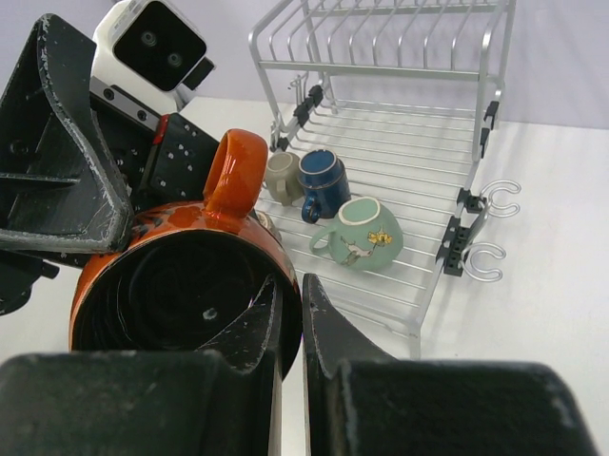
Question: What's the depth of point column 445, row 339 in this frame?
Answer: Roughly 17in

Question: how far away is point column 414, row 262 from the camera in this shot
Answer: Roughly 19in

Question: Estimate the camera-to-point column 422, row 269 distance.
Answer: Roughly 19in

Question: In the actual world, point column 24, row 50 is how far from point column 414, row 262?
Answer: Roughly 18in

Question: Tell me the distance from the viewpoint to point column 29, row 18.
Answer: Roughly 26in

